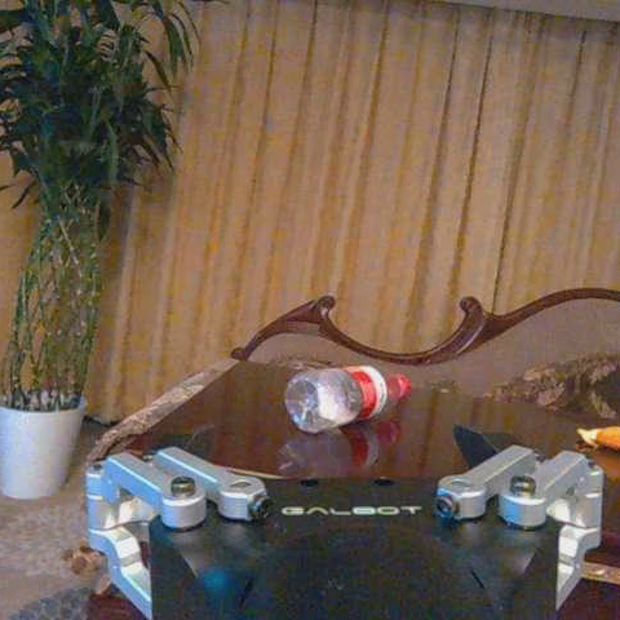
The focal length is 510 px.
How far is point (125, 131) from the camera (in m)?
1.846
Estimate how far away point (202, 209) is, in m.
2.512
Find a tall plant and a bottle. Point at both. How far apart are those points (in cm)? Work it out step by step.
Tall plant: at (65, 93), depth: about 170.7 cm
Bottle: at (326, 399), depth: about 51.9 cm
Offset in the image plane: about 119.2 cm
Depth offset = 170.7 - 51.9 = 118.8 cm
Total distance = sqrt(offset in the image plane^2 + depth offset^2) = sqrt(119.2^2 + 118.8^2) = 168.3 cm
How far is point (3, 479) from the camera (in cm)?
186.5
